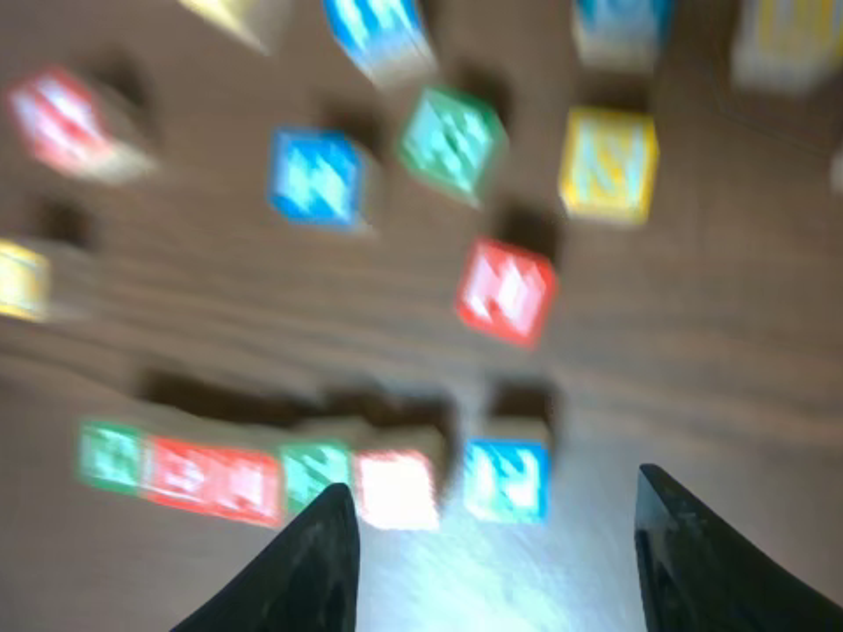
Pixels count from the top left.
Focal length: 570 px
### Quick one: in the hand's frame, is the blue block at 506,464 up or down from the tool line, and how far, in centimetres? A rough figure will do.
down 7 cm

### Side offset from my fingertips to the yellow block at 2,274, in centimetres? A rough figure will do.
left 21 cm

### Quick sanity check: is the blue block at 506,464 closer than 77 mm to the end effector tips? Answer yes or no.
no

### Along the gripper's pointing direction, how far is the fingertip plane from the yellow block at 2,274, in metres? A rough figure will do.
around 0.15 m

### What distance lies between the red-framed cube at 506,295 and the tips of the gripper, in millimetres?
around 125 mm

